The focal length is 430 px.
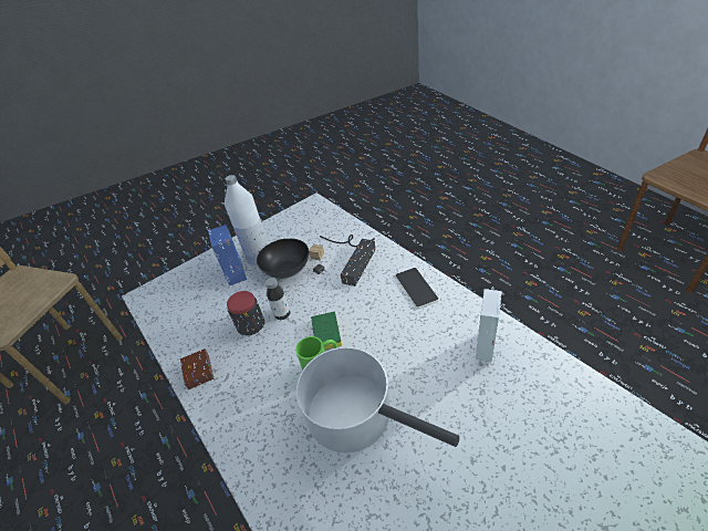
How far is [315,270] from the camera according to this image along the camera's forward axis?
1.359 meters

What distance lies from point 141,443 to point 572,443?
5.620 ft

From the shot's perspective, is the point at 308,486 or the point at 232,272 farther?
the point at 232,272

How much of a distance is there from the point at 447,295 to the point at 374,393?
371 millimetres

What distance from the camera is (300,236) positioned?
5.002ft

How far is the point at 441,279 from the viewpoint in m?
1.283

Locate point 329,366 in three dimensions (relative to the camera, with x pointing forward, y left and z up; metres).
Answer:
(1.032, 0.060, -0.244)

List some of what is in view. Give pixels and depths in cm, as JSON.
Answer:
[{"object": "phone", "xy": [416, 288], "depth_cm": 125.8}, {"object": "box", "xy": [488, 324], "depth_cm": 96.7}, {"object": "jar", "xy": [246, 313], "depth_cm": 115.3}]

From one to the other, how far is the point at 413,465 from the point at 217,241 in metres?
0.817

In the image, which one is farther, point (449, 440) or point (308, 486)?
point (308, 486)

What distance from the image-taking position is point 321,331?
1.161 metres

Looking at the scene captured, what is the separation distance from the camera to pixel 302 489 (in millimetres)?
890

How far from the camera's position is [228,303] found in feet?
3.822

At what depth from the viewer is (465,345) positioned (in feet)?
3.610

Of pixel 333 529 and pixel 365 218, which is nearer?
pixel 333 529

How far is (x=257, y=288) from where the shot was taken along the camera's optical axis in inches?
53.31

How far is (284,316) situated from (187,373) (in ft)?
0.968

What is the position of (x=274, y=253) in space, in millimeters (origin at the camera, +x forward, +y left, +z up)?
(1429, 264, 39)
